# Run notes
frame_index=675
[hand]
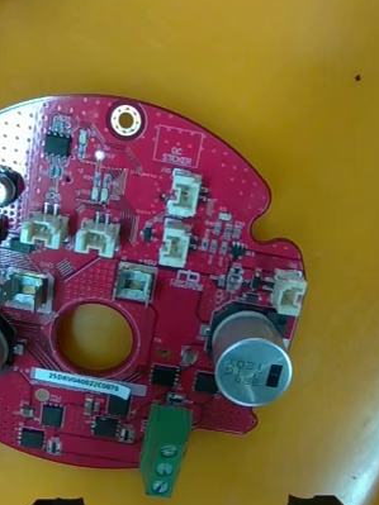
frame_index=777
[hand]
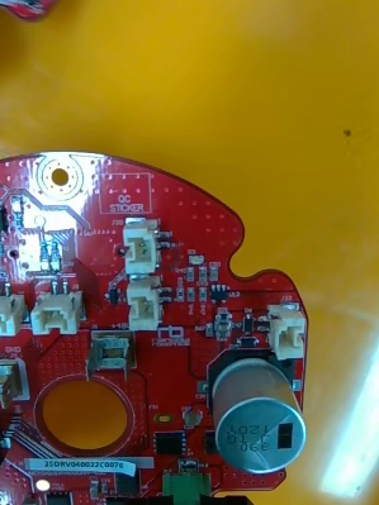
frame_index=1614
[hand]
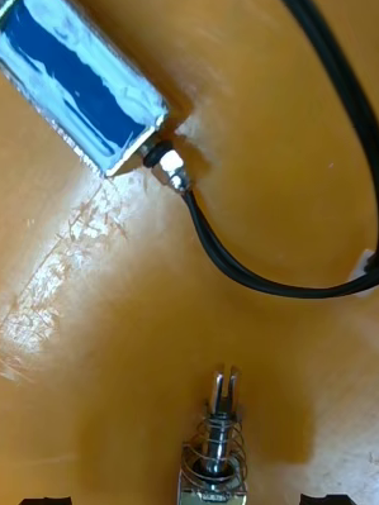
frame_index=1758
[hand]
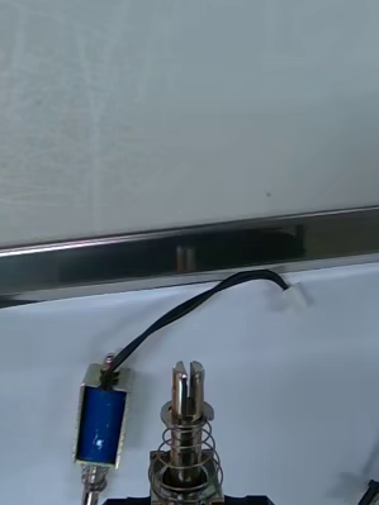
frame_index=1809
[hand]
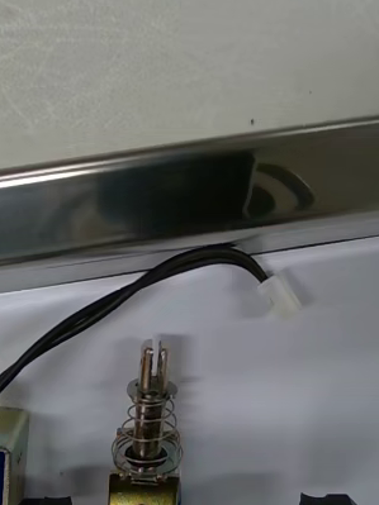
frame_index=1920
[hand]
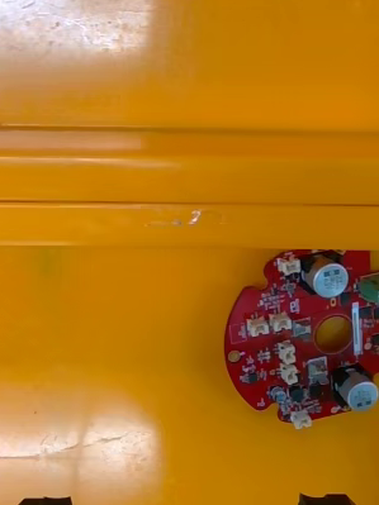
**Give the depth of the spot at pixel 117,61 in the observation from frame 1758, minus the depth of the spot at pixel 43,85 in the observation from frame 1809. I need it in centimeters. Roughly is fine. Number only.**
5

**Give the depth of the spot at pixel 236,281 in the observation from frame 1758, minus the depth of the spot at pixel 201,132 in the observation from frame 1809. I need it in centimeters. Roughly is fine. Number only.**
6

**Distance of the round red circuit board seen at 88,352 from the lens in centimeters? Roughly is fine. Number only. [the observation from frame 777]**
11

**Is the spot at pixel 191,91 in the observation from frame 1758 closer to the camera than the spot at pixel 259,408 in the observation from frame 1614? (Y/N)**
N

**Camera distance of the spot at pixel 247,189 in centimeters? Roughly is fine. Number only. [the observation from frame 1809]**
7

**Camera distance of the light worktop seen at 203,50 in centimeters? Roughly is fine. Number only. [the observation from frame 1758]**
14

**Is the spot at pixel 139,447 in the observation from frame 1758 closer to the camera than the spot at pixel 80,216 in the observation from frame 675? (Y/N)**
N

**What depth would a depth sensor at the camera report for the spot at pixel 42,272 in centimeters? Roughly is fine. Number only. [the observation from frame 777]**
10

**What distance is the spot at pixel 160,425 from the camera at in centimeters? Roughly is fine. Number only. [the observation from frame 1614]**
11

